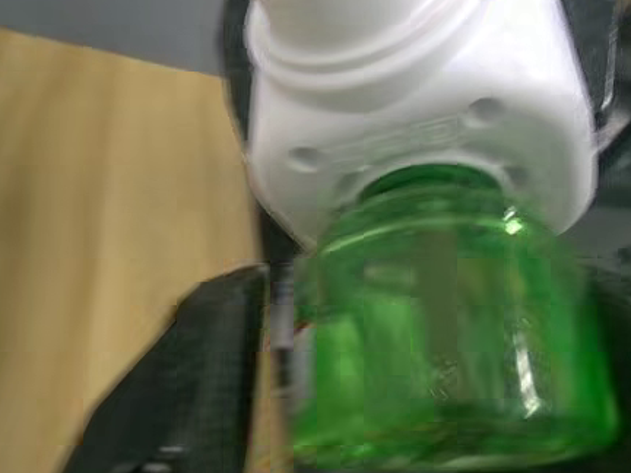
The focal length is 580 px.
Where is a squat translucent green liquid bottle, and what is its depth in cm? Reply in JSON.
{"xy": [460, 330], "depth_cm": 6.8}
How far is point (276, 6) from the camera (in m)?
0.070
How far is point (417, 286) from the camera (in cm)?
7.2
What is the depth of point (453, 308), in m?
0.069
